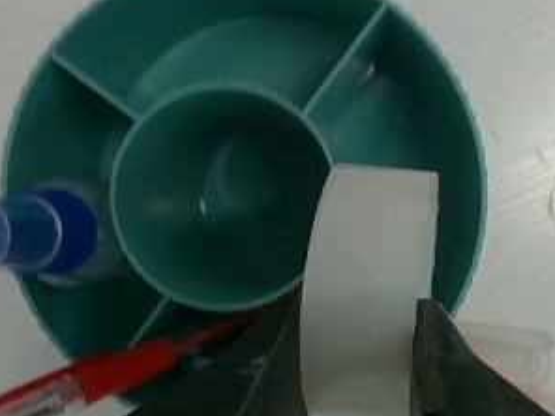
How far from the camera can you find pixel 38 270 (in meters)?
0.19

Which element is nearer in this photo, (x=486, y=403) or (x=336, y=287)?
(x=486, y=403)

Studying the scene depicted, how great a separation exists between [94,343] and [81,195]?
57mm

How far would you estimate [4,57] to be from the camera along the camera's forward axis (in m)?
0.34

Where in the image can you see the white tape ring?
(366, 278)

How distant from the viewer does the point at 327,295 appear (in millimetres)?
133

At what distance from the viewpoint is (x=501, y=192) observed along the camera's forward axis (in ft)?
1.01

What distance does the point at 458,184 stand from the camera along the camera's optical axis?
0.760 ft

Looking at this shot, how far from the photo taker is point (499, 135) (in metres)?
0.31

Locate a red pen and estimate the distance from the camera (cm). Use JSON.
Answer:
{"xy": [102, 379], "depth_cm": 21.8}

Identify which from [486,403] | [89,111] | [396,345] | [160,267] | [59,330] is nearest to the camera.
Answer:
[486,403]

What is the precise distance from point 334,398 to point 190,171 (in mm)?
152

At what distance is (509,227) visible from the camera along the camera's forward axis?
30.7 centimetres

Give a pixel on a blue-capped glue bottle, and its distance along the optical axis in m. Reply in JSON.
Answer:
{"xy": [6, 233], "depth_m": 0.172}

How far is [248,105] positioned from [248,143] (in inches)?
2.76

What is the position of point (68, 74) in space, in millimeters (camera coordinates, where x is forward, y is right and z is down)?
(243, -64, -42)

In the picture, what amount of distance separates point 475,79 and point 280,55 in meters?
0.09

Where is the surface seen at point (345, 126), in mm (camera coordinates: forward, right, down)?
(275, 26, -30)

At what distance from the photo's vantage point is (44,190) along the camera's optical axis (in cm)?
20.3

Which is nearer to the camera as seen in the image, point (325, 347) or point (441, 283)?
point (325, 347)
